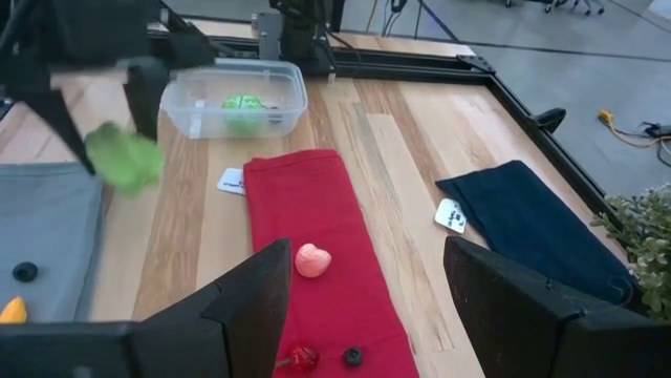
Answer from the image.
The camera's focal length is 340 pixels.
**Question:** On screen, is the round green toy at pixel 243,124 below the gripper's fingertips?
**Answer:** No.

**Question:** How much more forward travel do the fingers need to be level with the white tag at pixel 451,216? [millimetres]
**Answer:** That'd be 269 millimetres.

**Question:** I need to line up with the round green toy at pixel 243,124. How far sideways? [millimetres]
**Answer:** Close to 125 millimetres to the left.

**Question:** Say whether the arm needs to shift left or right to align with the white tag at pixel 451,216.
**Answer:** Right for the white tag at pixel 451,216.

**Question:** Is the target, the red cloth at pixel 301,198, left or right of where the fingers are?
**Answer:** The answer is left.

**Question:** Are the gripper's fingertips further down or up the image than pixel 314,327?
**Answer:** The gripper's fingertips are further up in the image.

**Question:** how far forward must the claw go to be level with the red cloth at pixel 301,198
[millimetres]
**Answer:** 248 millimetres or so.

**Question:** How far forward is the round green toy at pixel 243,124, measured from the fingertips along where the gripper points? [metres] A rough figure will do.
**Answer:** Roughly 0.32 metres.

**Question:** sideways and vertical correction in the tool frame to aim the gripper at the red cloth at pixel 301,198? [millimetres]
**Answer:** Go 49 millimetres to the left and 83 millimetres down.

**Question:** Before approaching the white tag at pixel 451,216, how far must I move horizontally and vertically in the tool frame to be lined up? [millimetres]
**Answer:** The alignment correction needed for the white tag at pixel 451,216 in the tool frame is 124 millimetres to the right and 114 millimetres down.

